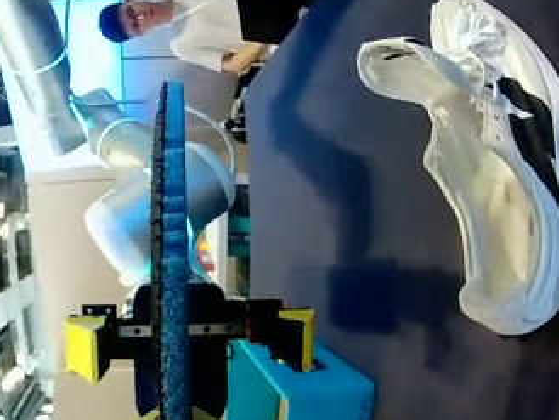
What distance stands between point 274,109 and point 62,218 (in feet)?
6.161

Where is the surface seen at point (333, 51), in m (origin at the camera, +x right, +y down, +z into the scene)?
(0.107, -0.272, 0.578)

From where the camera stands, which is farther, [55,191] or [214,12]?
[55,191]

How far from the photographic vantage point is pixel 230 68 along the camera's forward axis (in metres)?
1.483

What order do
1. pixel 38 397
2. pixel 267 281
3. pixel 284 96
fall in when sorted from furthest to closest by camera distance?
1. pixel 38 397
2. pixel 267 281
3. pixel 284 96

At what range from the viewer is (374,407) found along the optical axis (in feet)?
1.483

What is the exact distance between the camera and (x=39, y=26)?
377mm

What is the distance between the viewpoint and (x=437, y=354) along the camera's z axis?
1.185ft

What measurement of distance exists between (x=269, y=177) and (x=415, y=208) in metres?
0.543

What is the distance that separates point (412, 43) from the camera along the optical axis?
0.606 ft

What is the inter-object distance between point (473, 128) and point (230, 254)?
1.737 m

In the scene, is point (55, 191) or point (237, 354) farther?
point (55, 191)

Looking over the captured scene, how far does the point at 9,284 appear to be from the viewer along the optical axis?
5.241 meters

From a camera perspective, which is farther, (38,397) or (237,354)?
(38,397)

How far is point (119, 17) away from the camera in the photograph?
1272mm

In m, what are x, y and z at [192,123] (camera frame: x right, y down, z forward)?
(-0.518, -0.554, 2.177)

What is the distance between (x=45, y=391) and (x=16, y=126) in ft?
19.960

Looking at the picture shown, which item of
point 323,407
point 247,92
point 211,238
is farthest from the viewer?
point 211,238

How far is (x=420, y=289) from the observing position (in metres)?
0.405

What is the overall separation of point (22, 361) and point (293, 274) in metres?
7.143

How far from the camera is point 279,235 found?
2.814 ft

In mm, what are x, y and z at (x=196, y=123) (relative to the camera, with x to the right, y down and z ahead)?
(-498, -555, 2186)

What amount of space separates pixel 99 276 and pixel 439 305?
235.2cm
